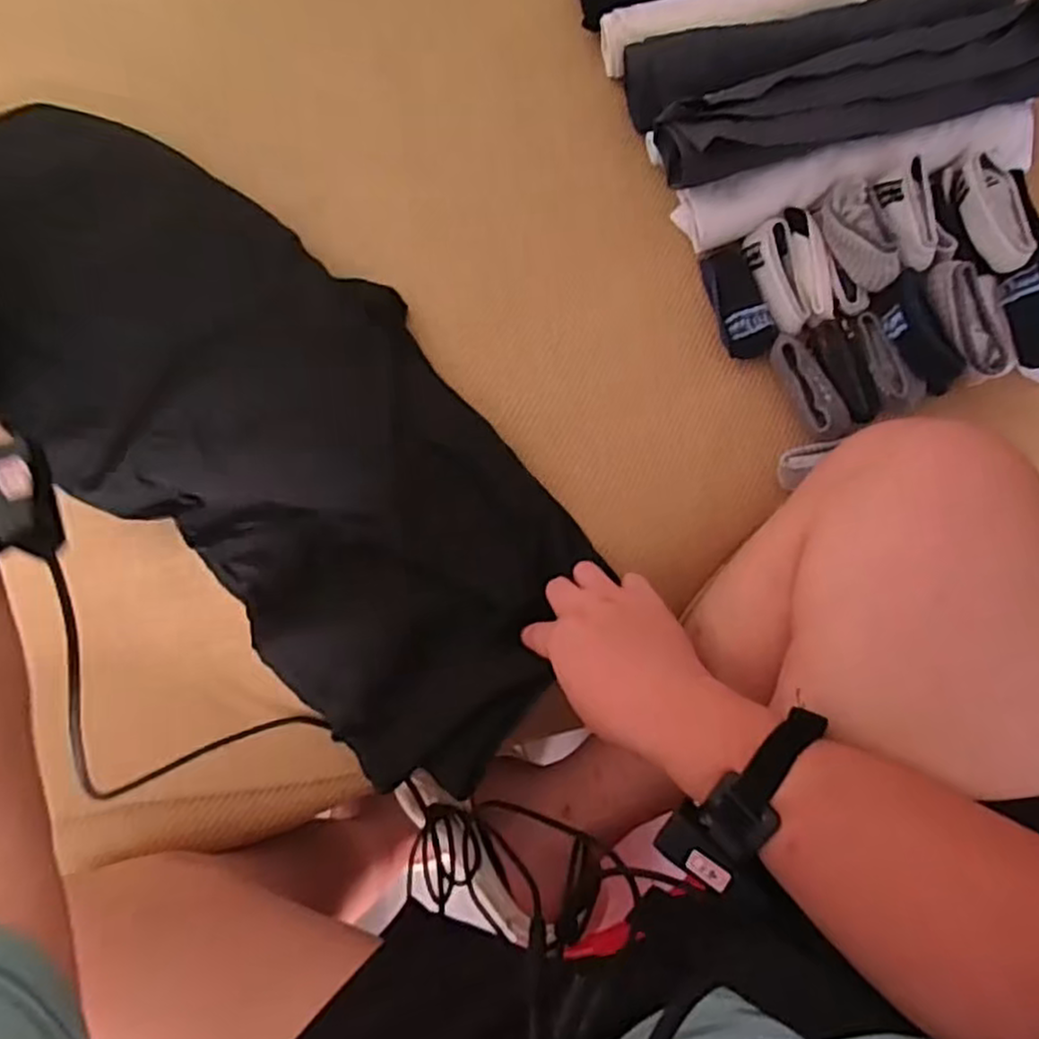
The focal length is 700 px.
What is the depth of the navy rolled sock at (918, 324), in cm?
53.7
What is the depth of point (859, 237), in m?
0.526
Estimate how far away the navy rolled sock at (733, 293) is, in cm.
57.0
